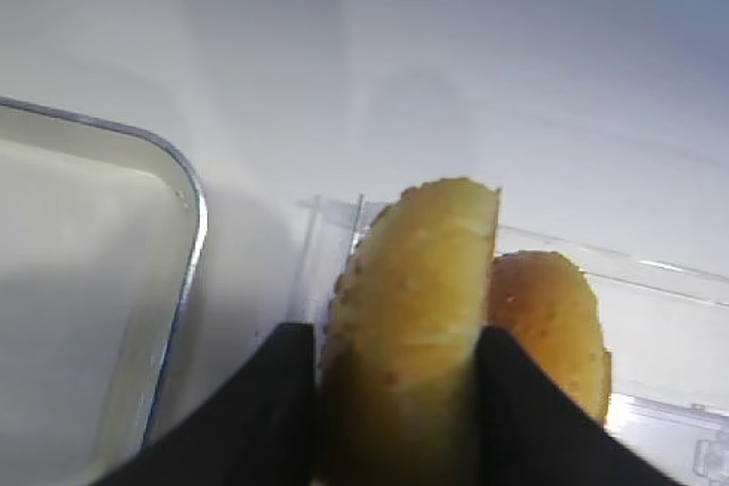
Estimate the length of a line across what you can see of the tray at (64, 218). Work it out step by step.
True size ≈ 12.6 cm
Edge pixels: (63, 112), (63, 480)
Size in pixels = 480 − 112 = 368 px
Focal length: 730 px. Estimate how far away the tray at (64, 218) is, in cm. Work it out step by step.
Distance from the camera = focal length × true size / size in pixels = 730 × 12.6 / 368 = 25.0 cm
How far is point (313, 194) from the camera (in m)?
0.275
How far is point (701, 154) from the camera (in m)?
0.296
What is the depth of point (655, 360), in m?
0.283
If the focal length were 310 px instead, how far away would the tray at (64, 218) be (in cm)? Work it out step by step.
Distance from the camera = focal length × true size / size in pixels = 310 × 12.6 / 368 = 10.6 cm
